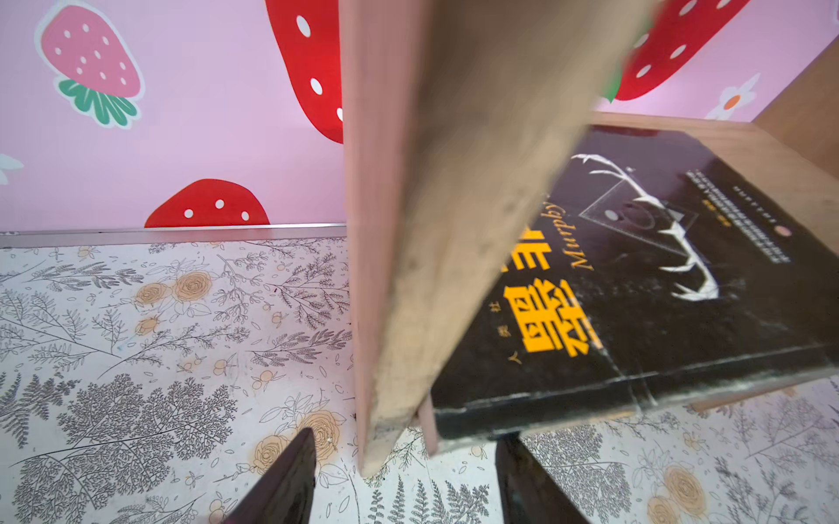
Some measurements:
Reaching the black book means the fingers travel 9.7 centimeters right, 3.2 centimeters up and 3.2 centimeters forward.
